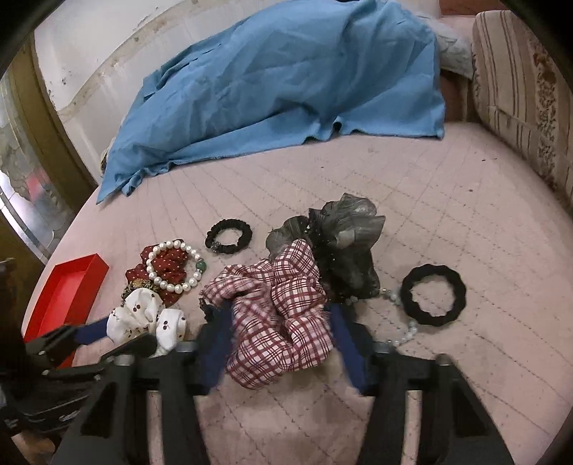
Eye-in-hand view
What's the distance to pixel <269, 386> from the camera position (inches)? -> 5
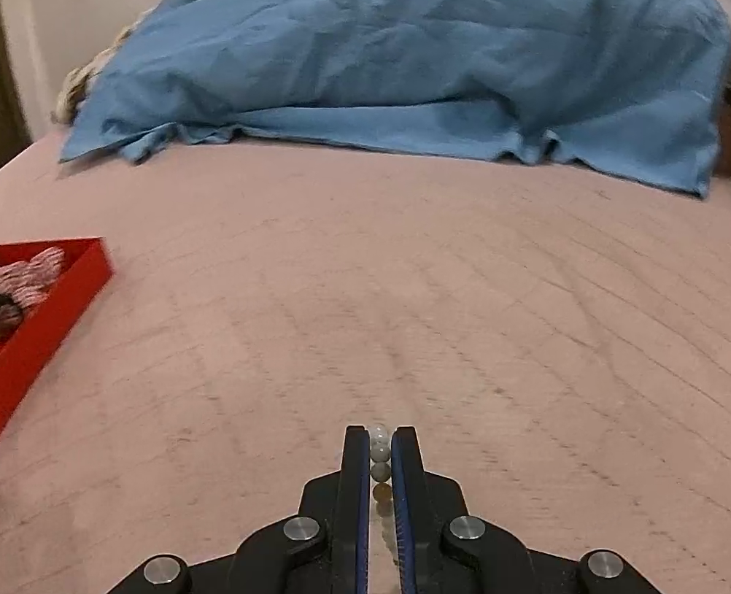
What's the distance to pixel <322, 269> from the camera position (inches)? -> 13
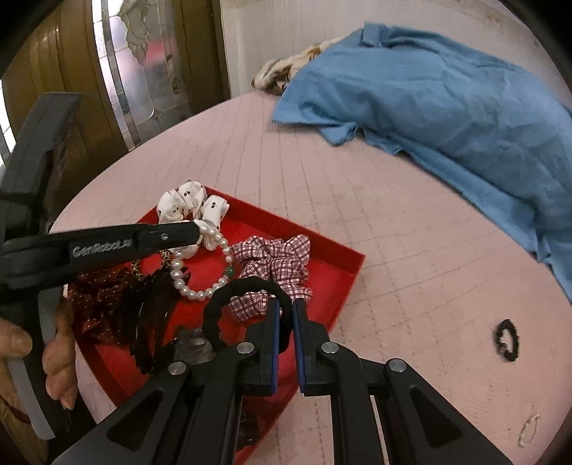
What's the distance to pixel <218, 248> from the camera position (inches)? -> 9
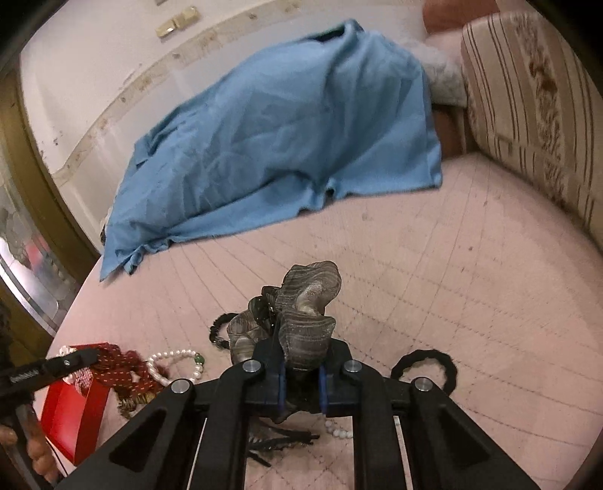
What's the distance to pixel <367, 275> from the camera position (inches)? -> 10
